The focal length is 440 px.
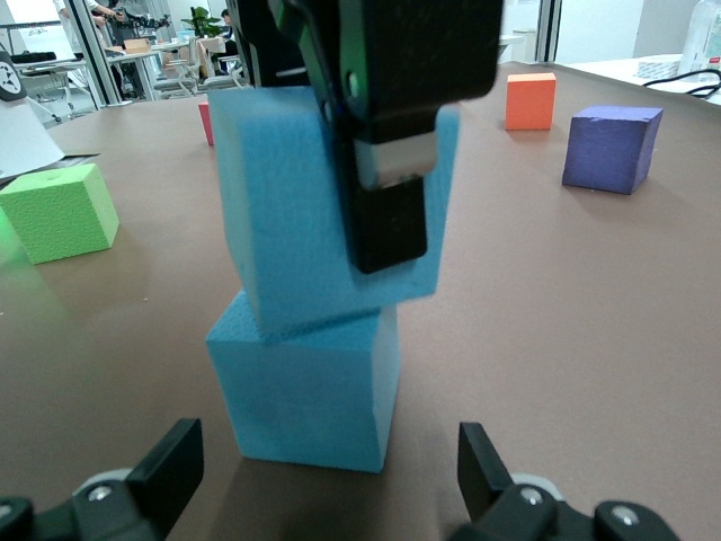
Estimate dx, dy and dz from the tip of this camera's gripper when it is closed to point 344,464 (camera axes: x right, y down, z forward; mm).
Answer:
(3, 16, 7)

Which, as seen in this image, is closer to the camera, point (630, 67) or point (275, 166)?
point (275, 166)

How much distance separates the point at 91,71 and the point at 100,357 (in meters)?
1.207

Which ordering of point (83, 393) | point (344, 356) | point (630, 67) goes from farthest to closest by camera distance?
1. point (630, 67)
2. point (83, 393)
3. point (344, 356)

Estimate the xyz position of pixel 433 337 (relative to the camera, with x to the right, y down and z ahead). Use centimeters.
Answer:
(3.8, 3.6, 23.8)

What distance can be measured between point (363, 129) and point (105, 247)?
34.3cm

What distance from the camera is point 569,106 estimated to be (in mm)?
693

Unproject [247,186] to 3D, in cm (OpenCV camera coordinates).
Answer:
(-3.0, -2.2, 11.3)

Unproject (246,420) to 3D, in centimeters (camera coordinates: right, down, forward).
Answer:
(-4.5, 5.7, 16.7)

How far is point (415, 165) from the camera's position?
0.114 metres

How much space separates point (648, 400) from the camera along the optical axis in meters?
0.188

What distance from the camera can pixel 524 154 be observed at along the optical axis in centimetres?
50.1

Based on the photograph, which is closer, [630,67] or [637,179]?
[637,179]

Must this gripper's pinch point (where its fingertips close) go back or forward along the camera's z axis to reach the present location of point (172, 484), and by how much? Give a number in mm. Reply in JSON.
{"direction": "back", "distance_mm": 37}

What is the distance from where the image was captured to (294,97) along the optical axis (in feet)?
0.411

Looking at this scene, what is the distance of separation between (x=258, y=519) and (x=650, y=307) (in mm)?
230

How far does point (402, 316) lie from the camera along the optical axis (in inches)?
10.10

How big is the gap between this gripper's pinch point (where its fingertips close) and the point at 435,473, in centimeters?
4.3

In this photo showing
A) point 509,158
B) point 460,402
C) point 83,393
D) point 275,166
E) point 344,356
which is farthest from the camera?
point 509,158

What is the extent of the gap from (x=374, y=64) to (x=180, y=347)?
0.684 ft

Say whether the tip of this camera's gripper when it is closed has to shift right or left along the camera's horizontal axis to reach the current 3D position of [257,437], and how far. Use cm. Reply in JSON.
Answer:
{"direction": "left", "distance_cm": 3.1}

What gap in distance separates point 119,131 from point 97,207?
0.561 meters

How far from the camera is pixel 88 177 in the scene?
0.356m

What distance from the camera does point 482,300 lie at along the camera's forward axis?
263 millimetres

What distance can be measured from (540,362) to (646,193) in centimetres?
25.6

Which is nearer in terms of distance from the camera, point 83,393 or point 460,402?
point 460,402

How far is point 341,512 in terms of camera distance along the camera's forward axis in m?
0.158
